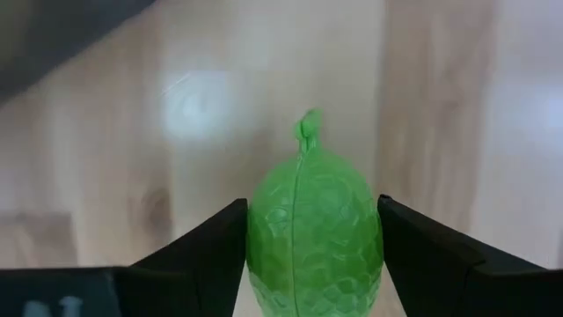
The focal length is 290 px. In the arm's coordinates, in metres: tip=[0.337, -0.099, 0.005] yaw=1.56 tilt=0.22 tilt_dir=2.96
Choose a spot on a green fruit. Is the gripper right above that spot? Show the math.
Green fruit: at (314, 231)
Going straight down, the gripper lands at: (310, 211)
Error right in the image: about -0.003 m
Error up in the image: about 0.004 m
Image right, in the arm's axes = (cos(yaw), sin(yaw)) = (cos(1.56), sin(1.56)) = (0.011, 1.000)
Image up, in the arm's axes = (-sin(yaw), cos(yaw)) = (-1.000, 0.011)
Move = error right * image right + error up * image up = -0.003 * (0.011, 1.000) + 0.004 * (-1.000, 0.011) = (-0.004, -0.003) m
New position = tip + move = (0.337, -0.099) + (-0.004, -0.003) = (0.333, -0.102) m
Length of the move = sqrt((-0.004)^2 + (-0.003)^2) = 0.005 m
Lined up (within 0.02 m)? 0.005 < 0.02, so yes
